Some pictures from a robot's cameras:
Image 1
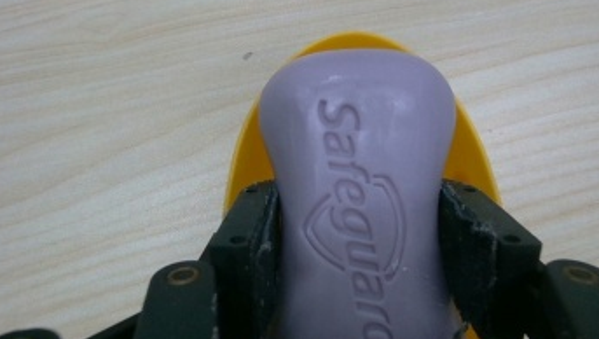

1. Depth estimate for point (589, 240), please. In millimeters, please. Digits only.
150
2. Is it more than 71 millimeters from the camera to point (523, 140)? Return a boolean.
true
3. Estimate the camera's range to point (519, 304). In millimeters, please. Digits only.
68
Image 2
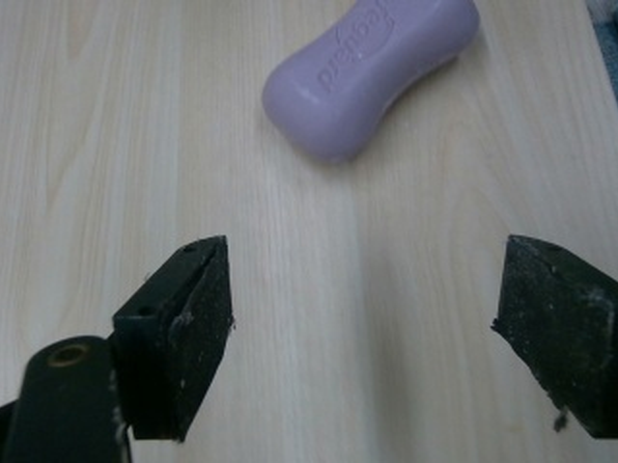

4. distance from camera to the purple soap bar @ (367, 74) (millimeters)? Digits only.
158
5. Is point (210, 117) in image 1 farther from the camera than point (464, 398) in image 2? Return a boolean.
true
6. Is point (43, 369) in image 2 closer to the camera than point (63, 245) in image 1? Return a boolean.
true
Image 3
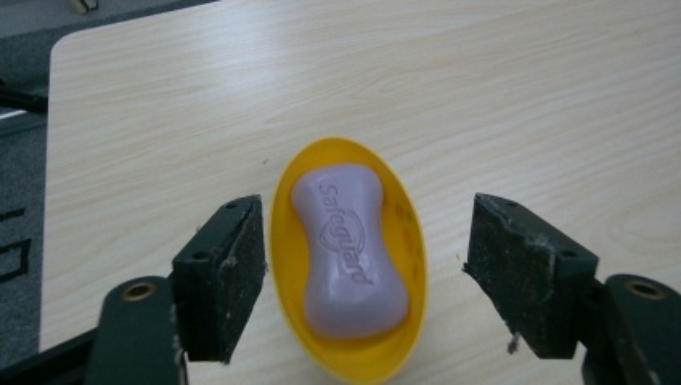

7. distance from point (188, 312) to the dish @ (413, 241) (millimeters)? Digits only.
131
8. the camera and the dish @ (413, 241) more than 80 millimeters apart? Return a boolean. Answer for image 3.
true
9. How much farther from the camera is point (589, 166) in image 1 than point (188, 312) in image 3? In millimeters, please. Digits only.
86
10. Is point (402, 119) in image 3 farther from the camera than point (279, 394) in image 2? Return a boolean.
true
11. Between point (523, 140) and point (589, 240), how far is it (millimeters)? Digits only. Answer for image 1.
50
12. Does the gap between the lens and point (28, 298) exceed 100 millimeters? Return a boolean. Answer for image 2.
true
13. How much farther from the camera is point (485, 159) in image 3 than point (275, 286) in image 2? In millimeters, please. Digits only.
85
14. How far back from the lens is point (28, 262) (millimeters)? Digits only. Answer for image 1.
163
